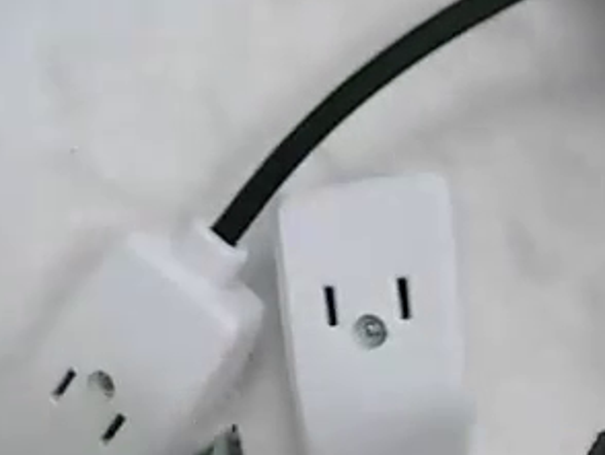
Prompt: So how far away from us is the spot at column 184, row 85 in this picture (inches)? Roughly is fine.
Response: Maybe 7 inches.

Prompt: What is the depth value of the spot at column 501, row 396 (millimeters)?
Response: I'd estimate 173 millimeters.

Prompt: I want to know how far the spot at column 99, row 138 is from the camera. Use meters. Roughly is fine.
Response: About 0.19 meters.

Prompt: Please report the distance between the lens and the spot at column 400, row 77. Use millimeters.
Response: It's roughly 177 millimeters from the lens.

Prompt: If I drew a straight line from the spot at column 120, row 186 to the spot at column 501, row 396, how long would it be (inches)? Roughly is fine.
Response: Straight line: 3 inches.

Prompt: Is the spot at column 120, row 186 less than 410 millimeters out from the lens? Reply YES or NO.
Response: YES

